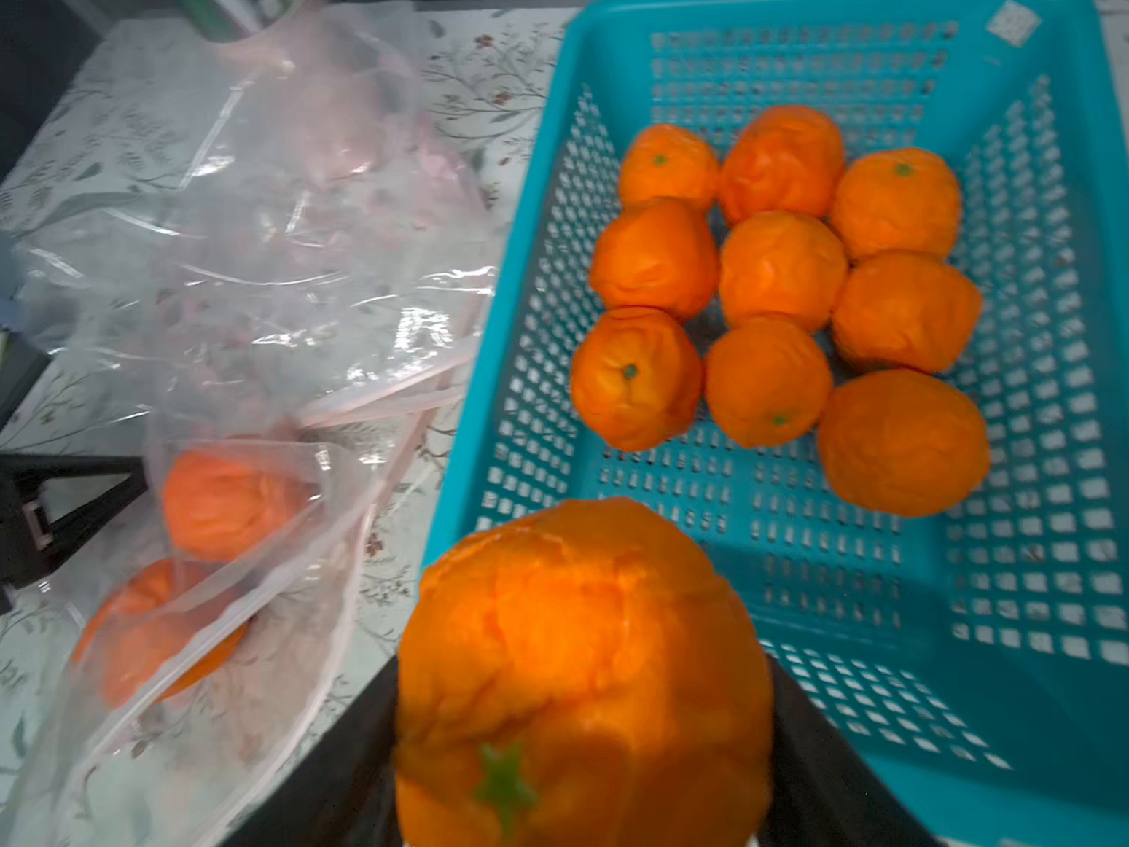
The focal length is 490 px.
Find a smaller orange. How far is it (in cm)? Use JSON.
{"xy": [767, 365], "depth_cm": 24.4}
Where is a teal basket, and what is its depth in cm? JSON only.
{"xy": [1000, 638], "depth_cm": 21.2}
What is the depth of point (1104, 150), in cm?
20.8
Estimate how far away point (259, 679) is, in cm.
29.8
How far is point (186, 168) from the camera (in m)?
0.47
